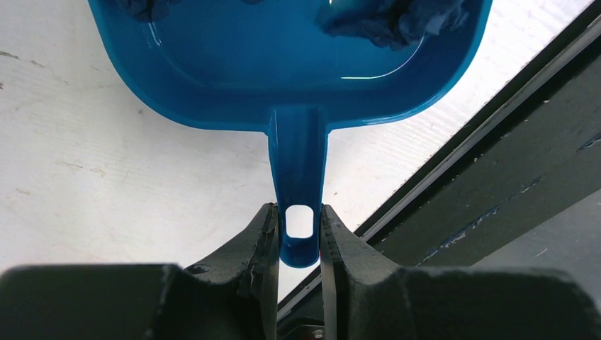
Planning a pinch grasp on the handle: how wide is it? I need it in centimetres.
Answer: Something like 1.8cm.
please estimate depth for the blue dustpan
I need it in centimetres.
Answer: Somewhere near 11.7cm.
